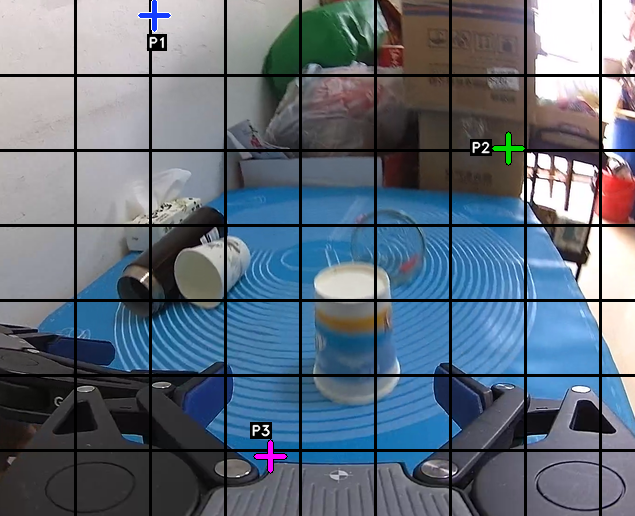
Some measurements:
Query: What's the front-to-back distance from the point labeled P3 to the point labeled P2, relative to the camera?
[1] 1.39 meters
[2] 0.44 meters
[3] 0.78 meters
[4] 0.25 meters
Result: 2
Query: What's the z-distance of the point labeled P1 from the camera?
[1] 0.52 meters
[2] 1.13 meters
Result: 1
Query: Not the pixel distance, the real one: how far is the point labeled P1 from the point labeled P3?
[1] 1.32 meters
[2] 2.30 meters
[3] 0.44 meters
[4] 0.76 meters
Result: 4
